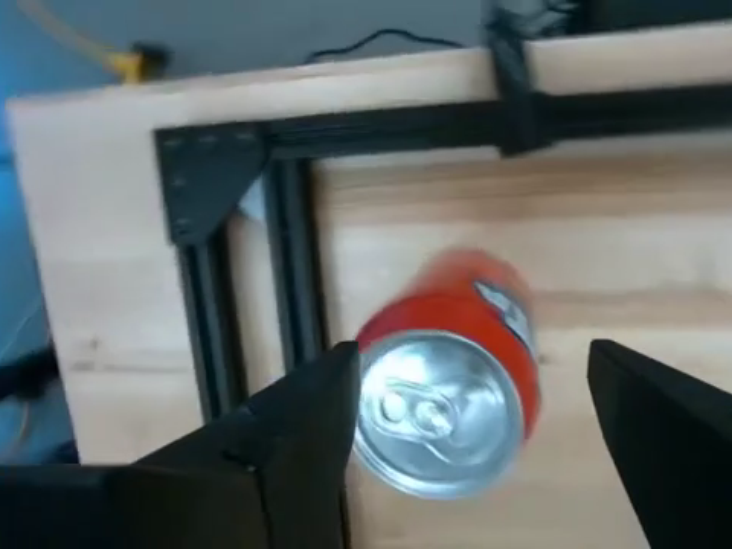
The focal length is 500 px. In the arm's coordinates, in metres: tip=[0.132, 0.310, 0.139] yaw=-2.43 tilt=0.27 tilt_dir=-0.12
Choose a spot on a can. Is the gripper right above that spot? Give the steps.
Can: at (450, 383)
Going straight down, the gripper lands at: (493, 324)
Gap right in the image ≈ -0.011 m
Gap up in the image ≈ -0.016 m
Image right, in the arm's axes = (cos(yaw), sin(yaw)) = (cos(-2.43), sin(-2.43)) = (-0.757, -0.653)
Image up, in the arm's axes = (-sin(yaw), cos(yaw)) = (0.653, -0.757)
Move = gap right · image right + gap up · image up = -0.011 · (-0.757, -0.653) + (-0.016) · (0.653, -0.757) = (-0.002, 0.019) m
Goal = tip + move = (0.132, 0.310) + (-0.002, 0.019) = (0.130, 0.329) m
Distance to move = √((-0.002)² + 0.019²) = 0.019 m
Lined up (within 0.02 m)? 0.019 < 0.02, so yes
